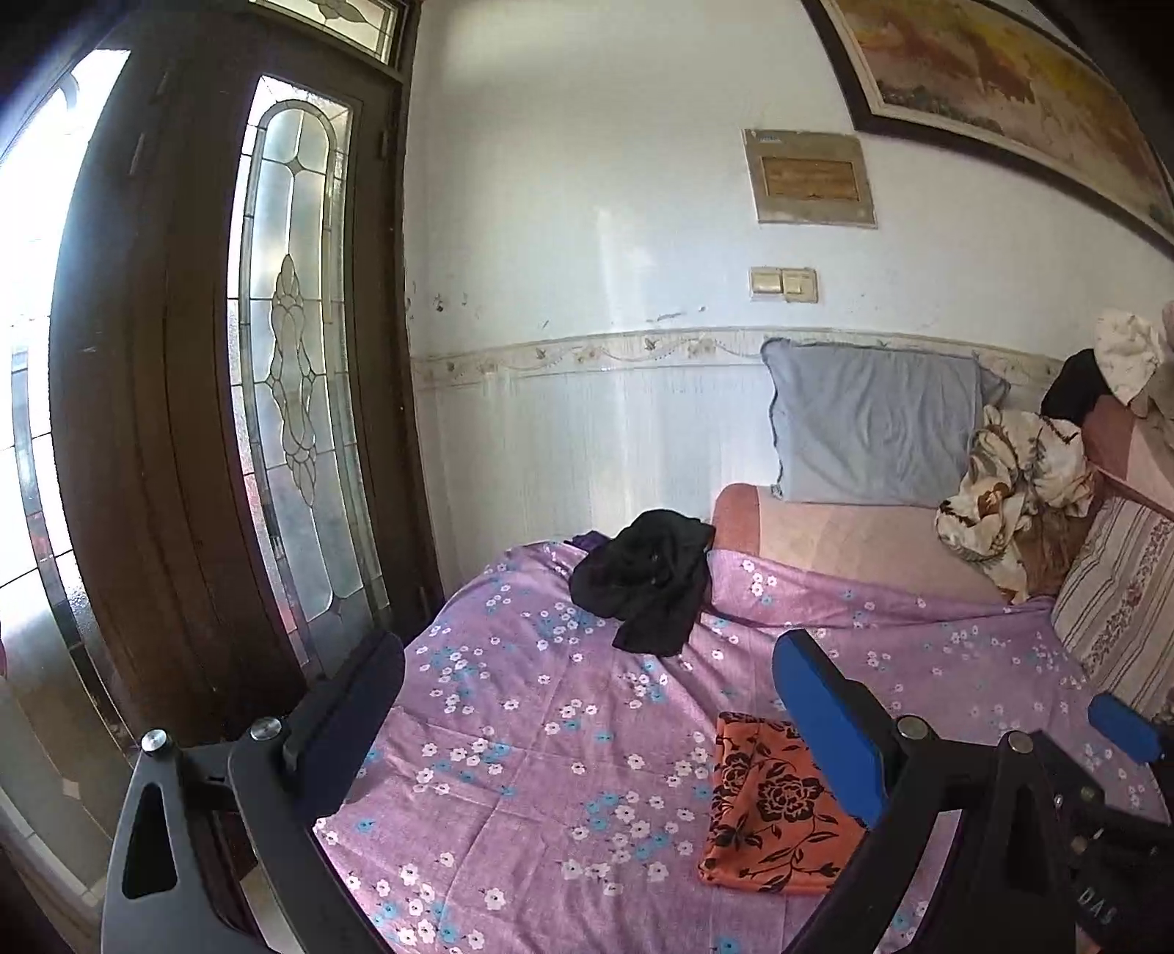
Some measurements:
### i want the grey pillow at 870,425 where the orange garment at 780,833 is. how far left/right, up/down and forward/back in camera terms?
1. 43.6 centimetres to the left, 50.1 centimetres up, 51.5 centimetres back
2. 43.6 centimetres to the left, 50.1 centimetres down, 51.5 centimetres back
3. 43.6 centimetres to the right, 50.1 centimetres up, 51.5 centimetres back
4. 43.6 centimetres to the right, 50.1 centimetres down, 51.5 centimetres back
2.

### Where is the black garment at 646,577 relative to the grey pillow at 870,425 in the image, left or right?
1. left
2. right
1.

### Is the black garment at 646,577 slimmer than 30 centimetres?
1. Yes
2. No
1.

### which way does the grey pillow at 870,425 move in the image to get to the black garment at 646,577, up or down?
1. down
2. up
1.

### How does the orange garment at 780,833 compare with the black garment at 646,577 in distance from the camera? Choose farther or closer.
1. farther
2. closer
2.

